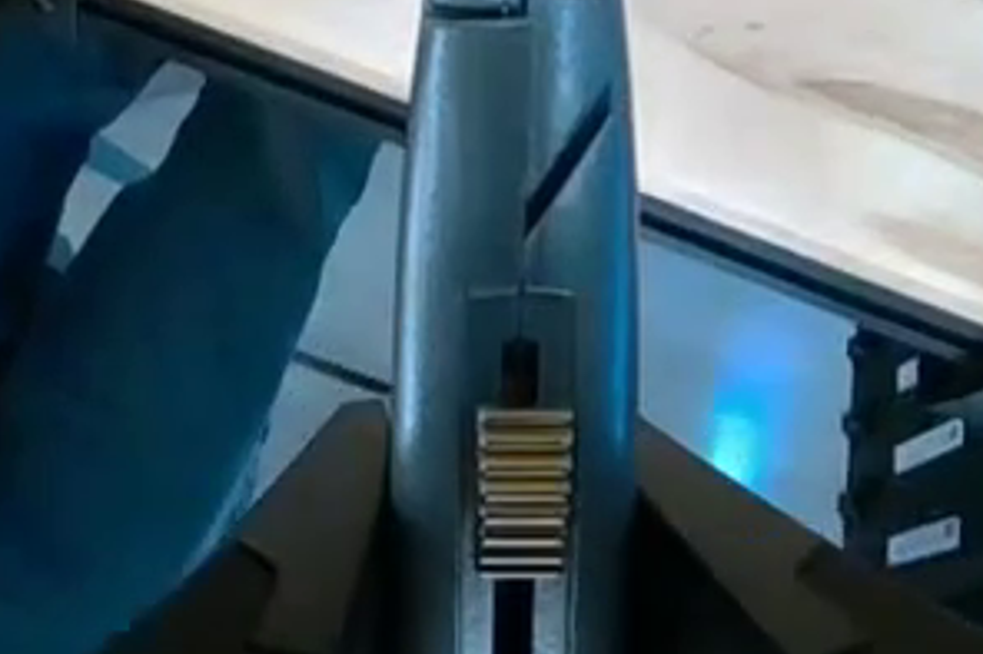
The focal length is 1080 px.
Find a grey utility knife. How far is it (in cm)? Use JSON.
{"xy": [519, 273], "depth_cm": 7.7}
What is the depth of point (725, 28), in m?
0.23
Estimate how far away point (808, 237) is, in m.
0.28
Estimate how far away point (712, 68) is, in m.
0.24
